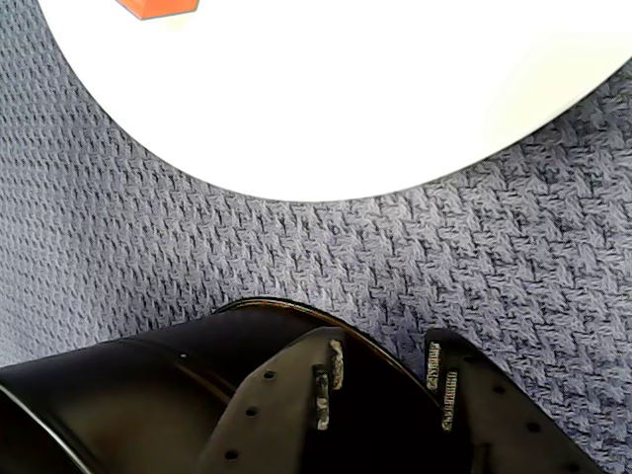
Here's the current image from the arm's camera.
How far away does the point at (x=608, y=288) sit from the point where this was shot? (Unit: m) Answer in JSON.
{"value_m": 0.131}
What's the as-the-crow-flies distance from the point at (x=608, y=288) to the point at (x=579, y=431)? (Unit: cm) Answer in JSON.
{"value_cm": 4.9}
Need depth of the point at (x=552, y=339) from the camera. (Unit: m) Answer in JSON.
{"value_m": 0.145}
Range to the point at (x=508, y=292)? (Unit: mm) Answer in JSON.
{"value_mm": 150}
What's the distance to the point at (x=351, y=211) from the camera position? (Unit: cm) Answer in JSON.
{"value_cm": 17.1}
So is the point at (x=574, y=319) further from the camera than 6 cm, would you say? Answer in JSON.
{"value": true}
